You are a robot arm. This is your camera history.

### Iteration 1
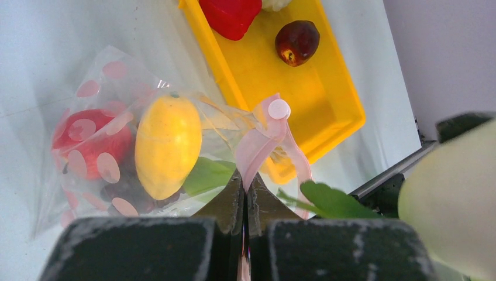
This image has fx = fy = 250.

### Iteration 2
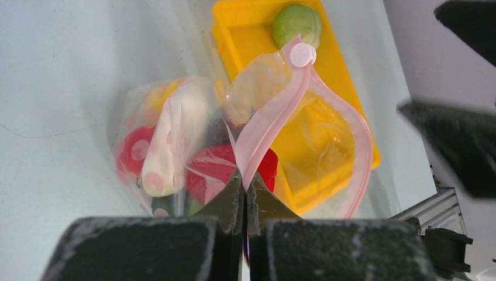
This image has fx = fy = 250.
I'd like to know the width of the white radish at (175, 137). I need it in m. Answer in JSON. {"estimate_m": 0.054}

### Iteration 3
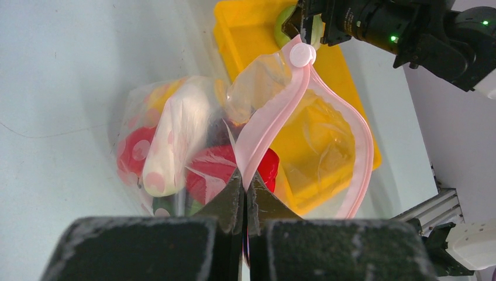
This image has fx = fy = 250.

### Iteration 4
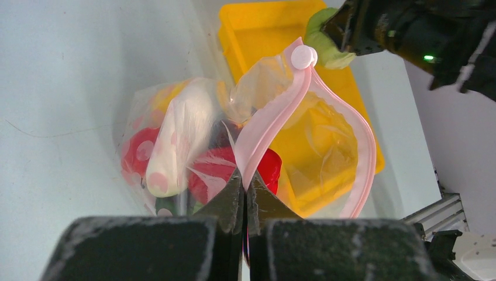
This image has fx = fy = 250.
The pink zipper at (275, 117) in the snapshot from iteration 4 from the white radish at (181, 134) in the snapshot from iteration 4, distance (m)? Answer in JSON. {"estimate_m": 0.149}

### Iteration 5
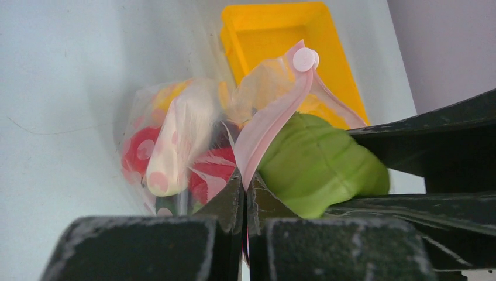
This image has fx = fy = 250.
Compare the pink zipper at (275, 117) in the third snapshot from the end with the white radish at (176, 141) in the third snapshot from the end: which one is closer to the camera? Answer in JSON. {"estimate": "pink zipper"}
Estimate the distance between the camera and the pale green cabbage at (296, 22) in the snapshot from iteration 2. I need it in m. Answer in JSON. {"estimate_m": 0.451}
